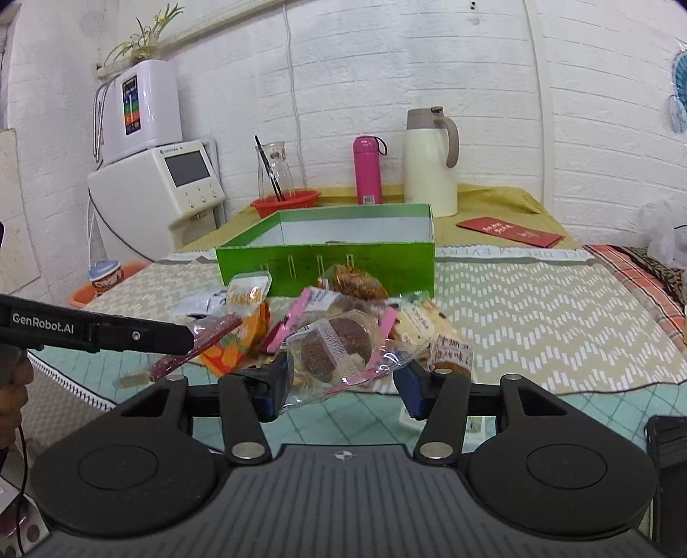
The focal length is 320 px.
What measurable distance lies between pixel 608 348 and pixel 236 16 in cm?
112.5

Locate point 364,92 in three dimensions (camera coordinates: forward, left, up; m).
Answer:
(0.737, -0.051, 0.490)

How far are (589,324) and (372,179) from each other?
611mm

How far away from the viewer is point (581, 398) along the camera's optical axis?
0.601 feet

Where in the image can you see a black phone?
(668, 455)

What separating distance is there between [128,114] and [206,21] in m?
0.382

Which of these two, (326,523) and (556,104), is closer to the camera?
(326,523)

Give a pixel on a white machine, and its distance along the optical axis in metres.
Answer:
(159, 193), 0.746 metres

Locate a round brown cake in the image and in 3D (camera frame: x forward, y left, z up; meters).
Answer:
(337, 350), at (0.136, 0.003, -0.031)

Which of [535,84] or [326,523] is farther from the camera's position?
[535,84]

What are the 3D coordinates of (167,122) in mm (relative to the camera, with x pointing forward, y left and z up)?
(759, 523, 462)

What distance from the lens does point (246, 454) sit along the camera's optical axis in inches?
2.10

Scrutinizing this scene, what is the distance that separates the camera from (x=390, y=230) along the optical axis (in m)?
0.541

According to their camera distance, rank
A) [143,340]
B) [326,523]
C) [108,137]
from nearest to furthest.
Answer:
[326,523], [143,340], [108,137]

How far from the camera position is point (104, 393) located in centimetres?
24.1

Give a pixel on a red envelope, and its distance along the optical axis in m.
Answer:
(509, 232), 0.555 m

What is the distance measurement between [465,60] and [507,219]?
427mm

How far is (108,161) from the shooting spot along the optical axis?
30.73 inches

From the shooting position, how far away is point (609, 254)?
0.590 m

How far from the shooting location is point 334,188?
861 mm

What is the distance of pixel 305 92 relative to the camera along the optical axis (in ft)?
2.538
